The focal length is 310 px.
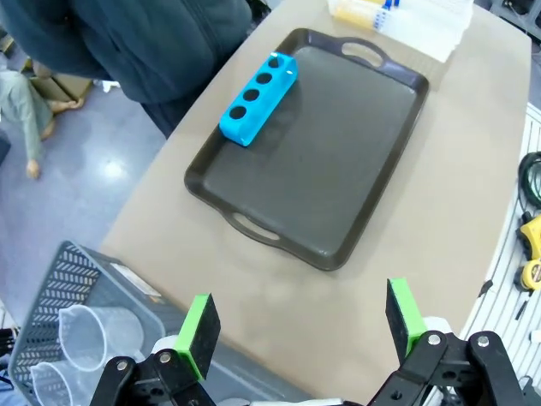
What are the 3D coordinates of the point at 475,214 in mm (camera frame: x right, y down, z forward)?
(336, 18, 434)

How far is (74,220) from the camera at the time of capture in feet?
5.194

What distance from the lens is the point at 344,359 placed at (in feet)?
1.328

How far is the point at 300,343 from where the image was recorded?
0.421m

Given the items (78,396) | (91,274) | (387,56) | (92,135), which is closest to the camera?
(78,396)

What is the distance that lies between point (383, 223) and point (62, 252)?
488 millimetres

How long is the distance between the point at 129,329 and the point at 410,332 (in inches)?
17.51

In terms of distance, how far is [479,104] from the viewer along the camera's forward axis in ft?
1.589

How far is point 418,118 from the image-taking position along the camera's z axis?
46.0 centimetres

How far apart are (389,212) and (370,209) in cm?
4.5

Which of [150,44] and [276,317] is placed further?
[150,44]

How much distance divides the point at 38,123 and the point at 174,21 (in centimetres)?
193.7

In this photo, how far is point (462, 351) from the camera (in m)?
0.079

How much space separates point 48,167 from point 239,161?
1.929 meters

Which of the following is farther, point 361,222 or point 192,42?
point 192,42

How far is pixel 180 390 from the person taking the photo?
0.079 meters

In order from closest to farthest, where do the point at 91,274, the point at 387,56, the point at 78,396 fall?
the point at 78,396, the point at 91,274, the point at 387,56

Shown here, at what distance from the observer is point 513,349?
46.2cm

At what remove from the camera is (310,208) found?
1.548 ft

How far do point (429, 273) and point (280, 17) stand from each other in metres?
0.592

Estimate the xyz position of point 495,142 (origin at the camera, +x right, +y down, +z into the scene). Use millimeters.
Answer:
(413, -113, 460)

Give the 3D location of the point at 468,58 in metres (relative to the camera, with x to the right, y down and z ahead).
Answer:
(0.420, -0.309, 0.516)

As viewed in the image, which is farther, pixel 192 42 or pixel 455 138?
pixel 192 42
